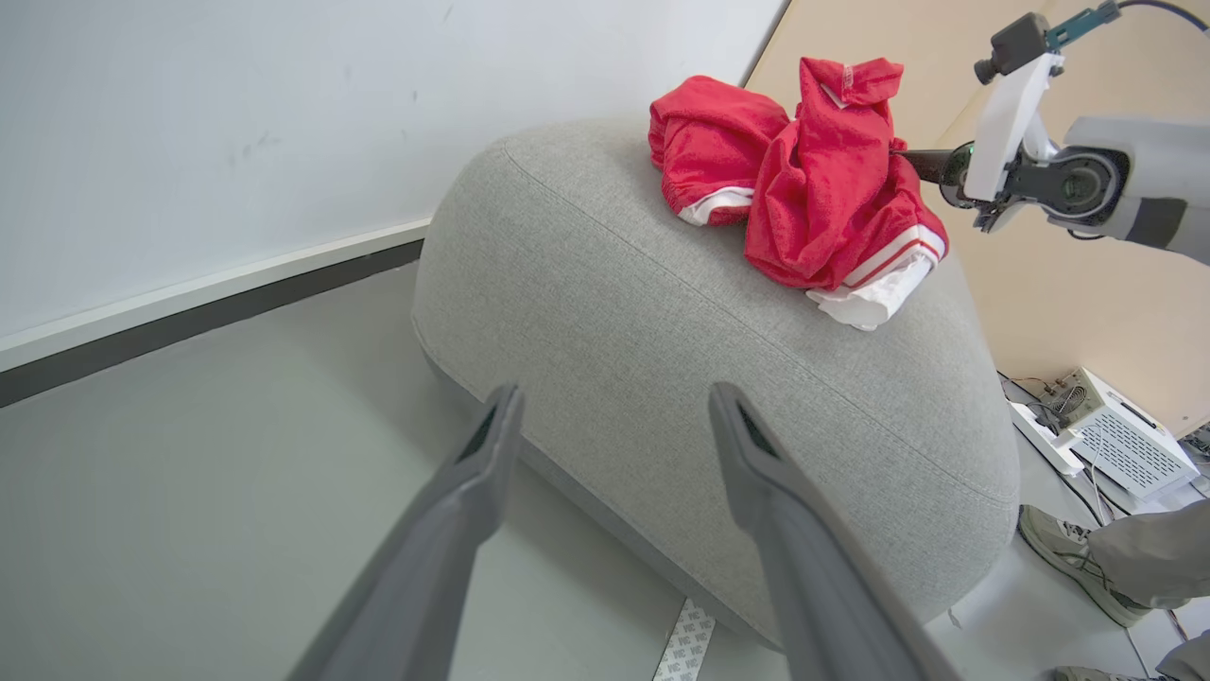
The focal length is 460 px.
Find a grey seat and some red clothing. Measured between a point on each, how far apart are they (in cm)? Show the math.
Grey seat: at (663, 311), depth ≈ 34.5 cm
Red clothing: at (812, 181), depth ≈ 31.0 cm
Difference in the image plane ≈ 13.0 cm
Depth difference = 34.5 − 31.0 = 3.5 cm
Straight-line distance = √(difference in the image plane² + depth difference²) = √(13.0² + 3.5²) = 13.5 cm
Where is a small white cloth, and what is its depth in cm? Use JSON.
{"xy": [865, 300], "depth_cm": 31.6}
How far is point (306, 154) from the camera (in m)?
0.48
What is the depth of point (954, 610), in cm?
66.8
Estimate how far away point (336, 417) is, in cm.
50.7
